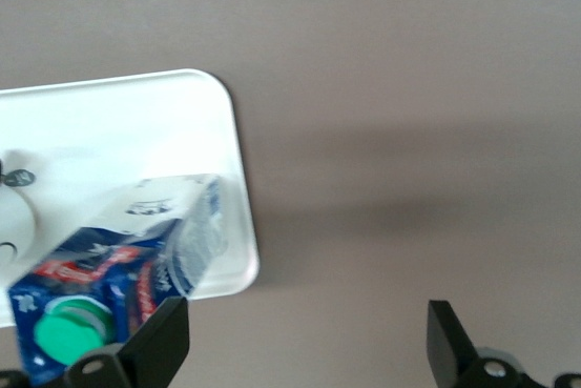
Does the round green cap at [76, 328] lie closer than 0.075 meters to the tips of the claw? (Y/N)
N.
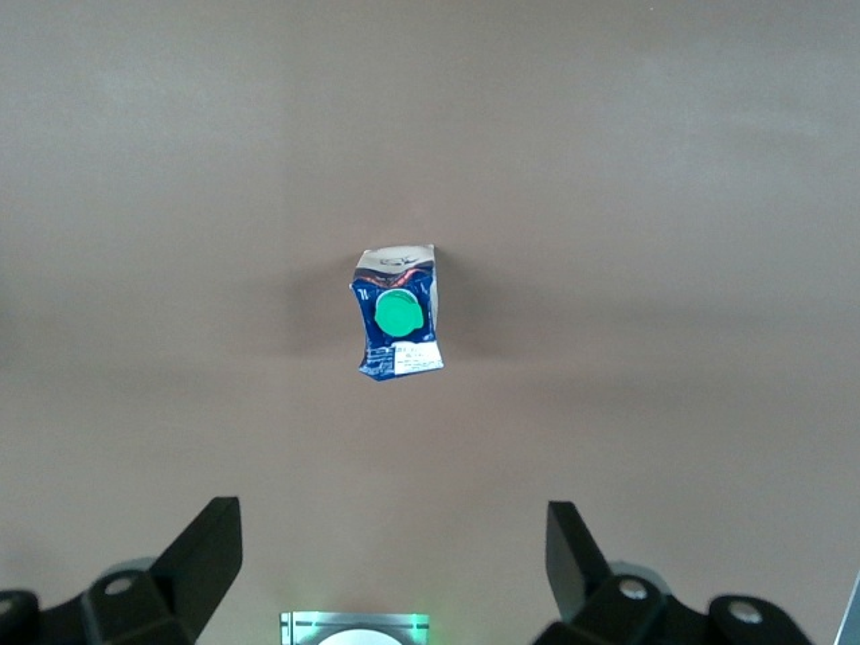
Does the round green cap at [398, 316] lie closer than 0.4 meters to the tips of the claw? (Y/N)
Y.
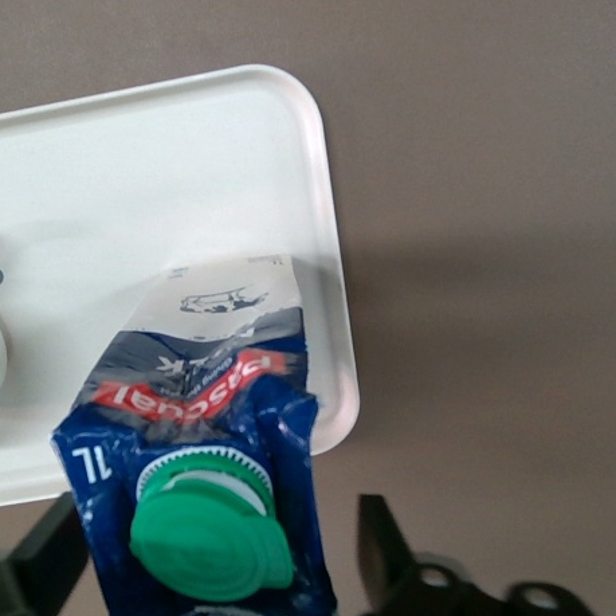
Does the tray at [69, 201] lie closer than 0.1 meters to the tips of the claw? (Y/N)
N.
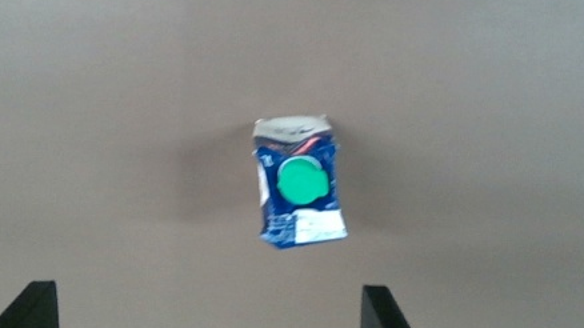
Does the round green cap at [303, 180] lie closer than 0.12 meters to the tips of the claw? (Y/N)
N.
